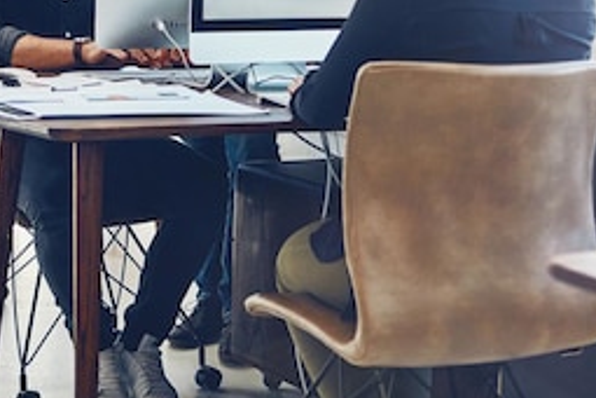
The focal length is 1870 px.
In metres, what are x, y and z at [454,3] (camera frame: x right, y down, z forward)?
(0.23, -0.29, 2.72)

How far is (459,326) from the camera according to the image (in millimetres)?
2677

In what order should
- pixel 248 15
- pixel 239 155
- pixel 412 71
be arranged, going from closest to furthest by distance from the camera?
pixel 412 71, pixel 248 15, pixel 239 155

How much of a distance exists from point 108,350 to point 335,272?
1193 mm

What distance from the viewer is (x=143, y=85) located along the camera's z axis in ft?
11.1

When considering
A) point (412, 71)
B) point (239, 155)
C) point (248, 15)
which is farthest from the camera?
point (239, 155)

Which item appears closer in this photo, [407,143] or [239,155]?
[407,143]

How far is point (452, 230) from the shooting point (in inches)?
104

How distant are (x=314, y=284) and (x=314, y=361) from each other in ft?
0.67

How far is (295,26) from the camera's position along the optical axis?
3574mm

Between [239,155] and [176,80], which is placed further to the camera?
[239,155]

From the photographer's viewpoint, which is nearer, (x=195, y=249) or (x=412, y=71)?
(x=412, y=71)

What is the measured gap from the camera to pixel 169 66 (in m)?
3.79

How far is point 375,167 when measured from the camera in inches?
102

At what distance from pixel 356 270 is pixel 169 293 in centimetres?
125

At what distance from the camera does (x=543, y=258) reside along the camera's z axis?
271 cm

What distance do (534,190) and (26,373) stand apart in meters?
1.95

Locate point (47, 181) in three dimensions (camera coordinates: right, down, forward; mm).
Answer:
(-489, -35, 3690)

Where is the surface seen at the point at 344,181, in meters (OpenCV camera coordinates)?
(0.07, -0.02, 2.62)

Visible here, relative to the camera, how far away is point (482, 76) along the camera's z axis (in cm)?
257

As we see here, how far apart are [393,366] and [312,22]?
108 centimetres

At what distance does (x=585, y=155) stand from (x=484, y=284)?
25 cm

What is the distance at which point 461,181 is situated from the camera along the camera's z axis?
2.63 meters
